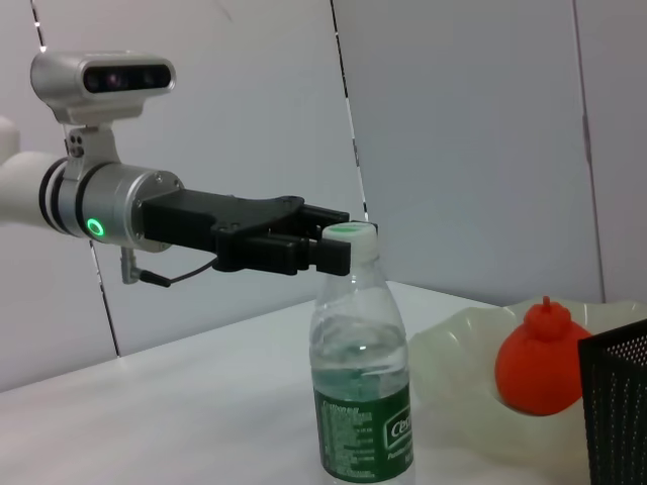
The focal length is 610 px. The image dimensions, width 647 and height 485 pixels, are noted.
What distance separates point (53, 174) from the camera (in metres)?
0.399

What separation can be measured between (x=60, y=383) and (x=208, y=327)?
19.9 cm

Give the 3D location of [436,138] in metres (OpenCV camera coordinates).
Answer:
(0.136, -0.135, 0.787)

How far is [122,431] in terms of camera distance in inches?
22.15

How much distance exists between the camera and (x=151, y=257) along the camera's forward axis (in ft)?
2.666

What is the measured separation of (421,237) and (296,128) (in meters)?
0.240

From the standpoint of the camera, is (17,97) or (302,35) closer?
(17,97)

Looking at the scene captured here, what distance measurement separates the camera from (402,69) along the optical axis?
0.810m

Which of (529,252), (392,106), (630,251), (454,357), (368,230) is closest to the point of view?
(368,230)

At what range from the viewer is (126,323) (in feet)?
2.634

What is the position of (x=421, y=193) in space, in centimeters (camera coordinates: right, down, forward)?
(12.4, -6.9, 83.8)

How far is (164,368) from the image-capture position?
71.7 cm

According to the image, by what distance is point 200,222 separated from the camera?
360 mm

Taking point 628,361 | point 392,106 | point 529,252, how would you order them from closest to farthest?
point 628,361
point 529,252
point 392,106

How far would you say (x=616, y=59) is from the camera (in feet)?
1.841

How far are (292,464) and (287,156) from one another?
20.67 inches

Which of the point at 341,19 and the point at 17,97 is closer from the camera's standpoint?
the point at 17,97

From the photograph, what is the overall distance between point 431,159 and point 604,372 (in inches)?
21.13

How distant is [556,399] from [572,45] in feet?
1.136

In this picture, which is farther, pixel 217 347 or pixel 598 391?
pixel 217 347

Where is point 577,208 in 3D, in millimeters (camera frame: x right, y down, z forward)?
(254, -36, 632)

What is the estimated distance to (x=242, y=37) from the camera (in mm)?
842

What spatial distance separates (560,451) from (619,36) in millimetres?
376
